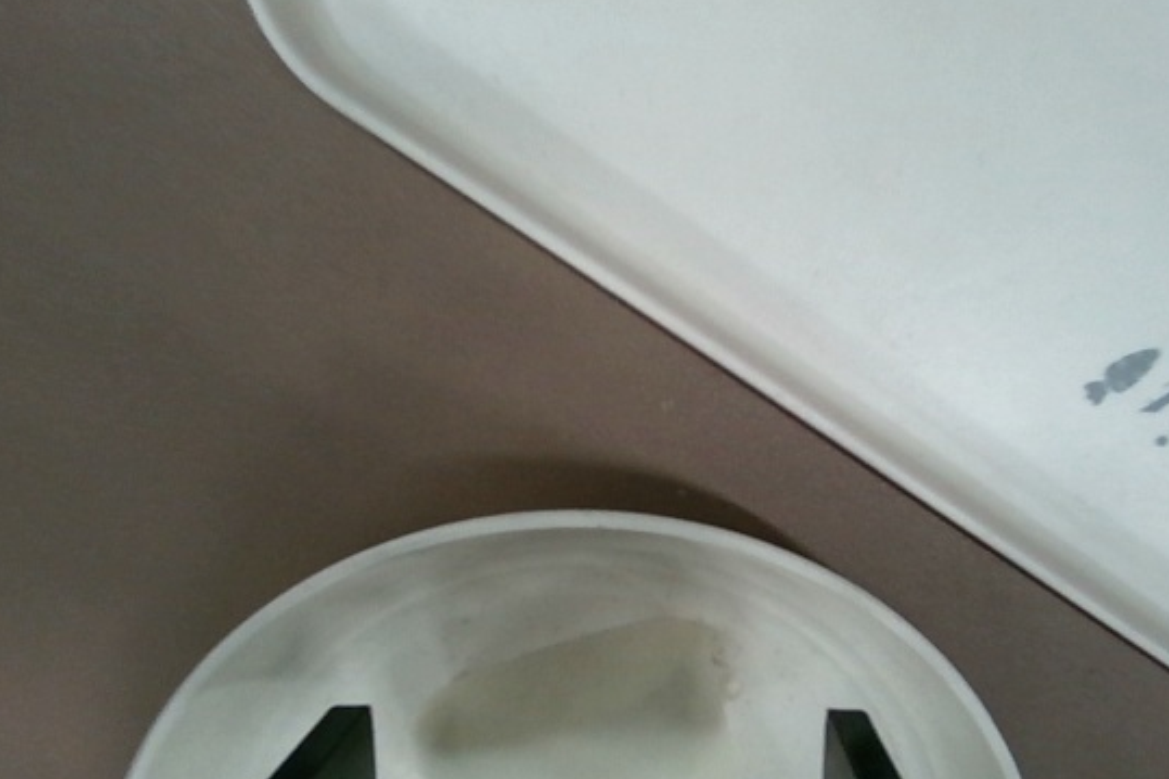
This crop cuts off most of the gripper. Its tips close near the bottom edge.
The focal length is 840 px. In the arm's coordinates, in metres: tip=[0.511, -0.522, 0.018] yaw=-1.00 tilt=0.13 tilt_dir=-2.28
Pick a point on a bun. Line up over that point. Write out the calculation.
Bun: pixel (580, 754)
Spot straight below the gripper: (600, 713)
Offset right in the picture ≈ -0.005 m
Offset up in the picture ≈ -0.010 m
Picture right, in the arm's axes = (cos(yaw), sin(yaw)) = (cos(-1.00), sin(-1.00)) = (0.540, -0.841)
Picture up, in the arm's axes = (-sin(yaw), cos(yaw)) = (0.841, 0.540)
Move = offset right · picture right + offset up · picture up = -0.005 · (0.540, -0.841) + (-0.010) · (0.841, 0.540) = (-0.011, -0.001) m
New position = tip + move = (0.511, -0.522) + (-0.011, -0.001) = (0.500, -0.523) m
Length of the move = √((-0.011)² + (-0.001)²) = 0.011 m
Lined up before the move (within 0.02 m)? 0.011 < 0.02, so yes
